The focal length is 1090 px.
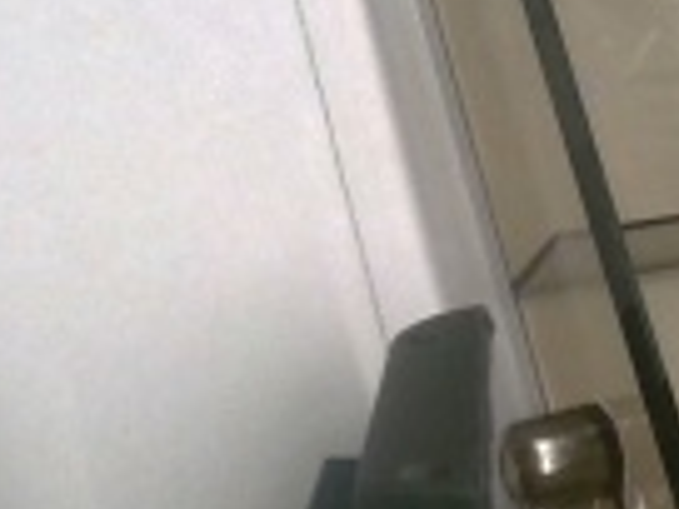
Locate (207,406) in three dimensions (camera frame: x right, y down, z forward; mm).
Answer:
(-14, 17, 123)

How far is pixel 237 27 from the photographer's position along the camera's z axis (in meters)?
0.141

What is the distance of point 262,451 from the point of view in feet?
0.399

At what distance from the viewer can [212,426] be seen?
122mm

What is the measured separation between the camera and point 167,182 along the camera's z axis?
0.132m

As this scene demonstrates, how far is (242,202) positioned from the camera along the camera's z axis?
0.132m

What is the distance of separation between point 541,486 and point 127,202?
6.1 cm

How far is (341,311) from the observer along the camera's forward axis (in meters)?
0.129

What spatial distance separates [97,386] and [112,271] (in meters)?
0.013

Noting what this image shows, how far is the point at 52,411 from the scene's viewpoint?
0.394ft

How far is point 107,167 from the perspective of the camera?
0.430ft

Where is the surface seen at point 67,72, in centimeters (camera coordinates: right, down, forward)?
(-3.1, -2.1, 13.5)

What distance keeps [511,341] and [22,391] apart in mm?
52

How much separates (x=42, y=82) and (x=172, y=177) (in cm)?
1.8

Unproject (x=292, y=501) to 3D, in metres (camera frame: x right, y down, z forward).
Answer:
(-0.005, 0.027, 0.120)

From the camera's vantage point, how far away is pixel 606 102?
146 mm
